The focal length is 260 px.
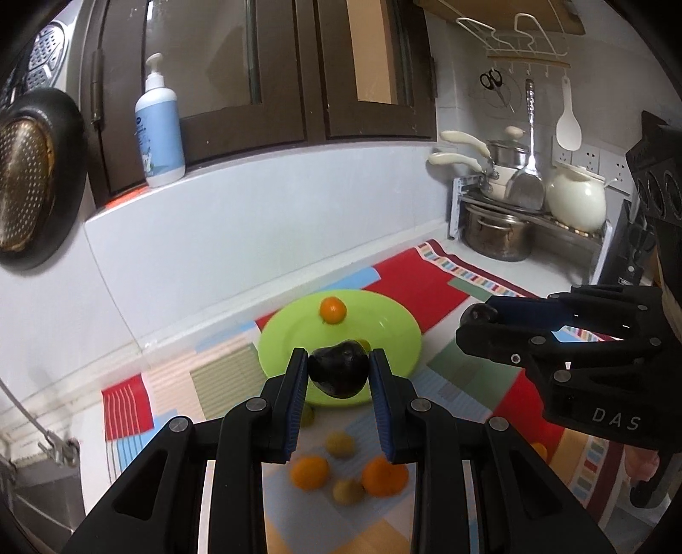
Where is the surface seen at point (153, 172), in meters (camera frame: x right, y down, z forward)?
(-0.230, -0.145, 0.243)

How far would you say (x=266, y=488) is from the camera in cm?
19.2

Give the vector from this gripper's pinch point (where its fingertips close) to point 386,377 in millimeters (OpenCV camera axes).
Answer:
(20, 0, -32)

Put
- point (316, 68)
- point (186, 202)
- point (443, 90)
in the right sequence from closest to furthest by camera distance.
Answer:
point (186, 202) → point (316, 68) → point (443, 90)

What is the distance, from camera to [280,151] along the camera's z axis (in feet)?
1.230

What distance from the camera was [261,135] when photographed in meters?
0.357

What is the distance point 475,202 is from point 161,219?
0.612 m

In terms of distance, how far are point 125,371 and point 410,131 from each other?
74.6 cm

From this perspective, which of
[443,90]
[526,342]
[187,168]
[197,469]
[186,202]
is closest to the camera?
[197,469]

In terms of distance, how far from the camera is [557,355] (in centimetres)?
7.3

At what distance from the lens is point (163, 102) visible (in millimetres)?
201

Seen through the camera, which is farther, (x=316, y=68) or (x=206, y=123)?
(x=316, y=68)

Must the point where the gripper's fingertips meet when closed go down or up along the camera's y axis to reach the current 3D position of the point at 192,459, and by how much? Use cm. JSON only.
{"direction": "down", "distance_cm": 1.7}

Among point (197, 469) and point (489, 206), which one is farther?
point (489, 206)

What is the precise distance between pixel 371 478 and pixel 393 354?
0.559 ft

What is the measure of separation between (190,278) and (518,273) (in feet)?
2.056

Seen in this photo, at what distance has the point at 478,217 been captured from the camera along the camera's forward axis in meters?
0.523

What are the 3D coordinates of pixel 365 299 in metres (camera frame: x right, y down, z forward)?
(0.045, 0.016, 0.416)

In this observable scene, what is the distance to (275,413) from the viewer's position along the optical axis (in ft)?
0.257

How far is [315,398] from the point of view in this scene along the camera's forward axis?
10.54 inches

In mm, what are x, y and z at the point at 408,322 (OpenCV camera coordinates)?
(100, 47, 359)

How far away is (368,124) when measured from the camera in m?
0.458

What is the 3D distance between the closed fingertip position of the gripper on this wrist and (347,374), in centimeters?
2.3

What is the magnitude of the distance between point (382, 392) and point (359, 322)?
11.65 inches

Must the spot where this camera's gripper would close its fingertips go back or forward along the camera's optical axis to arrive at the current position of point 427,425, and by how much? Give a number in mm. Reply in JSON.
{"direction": "back", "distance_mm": 62}

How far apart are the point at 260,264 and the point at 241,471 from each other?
35.5 centimetres

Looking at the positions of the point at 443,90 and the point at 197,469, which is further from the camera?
the point at 443,90
